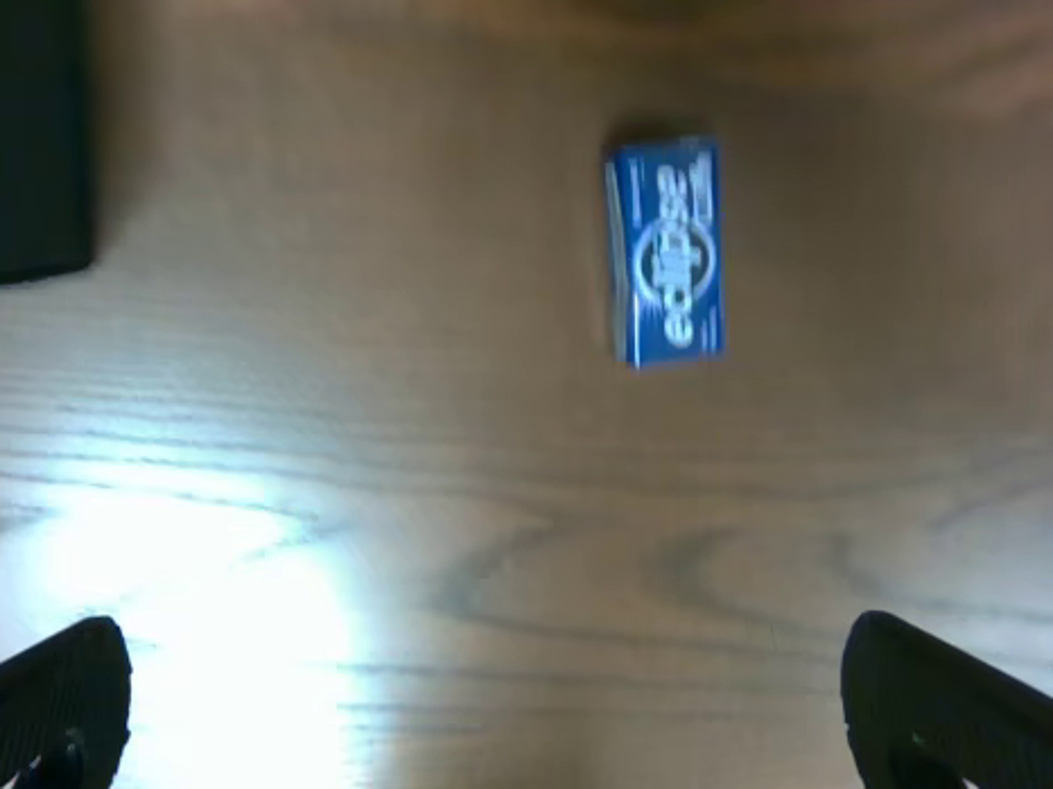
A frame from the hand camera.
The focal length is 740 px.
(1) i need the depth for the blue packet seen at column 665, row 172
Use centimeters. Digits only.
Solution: 25.1
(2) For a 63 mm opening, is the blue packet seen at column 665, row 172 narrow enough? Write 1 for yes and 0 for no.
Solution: 1
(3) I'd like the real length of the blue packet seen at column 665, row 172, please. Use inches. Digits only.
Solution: 3.0
